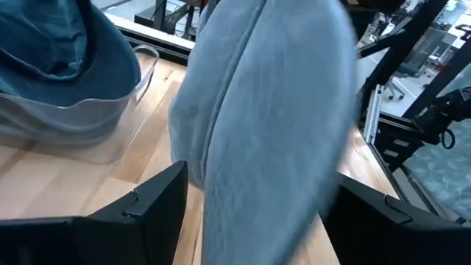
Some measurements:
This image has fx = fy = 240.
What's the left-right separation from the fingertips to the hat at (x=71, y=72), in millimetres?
left: 234 mm

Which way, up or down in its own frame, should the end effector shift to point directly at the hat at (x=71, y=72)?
up

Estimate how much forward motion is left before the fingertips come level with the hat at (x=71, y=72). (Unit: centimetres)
~22.8 cm

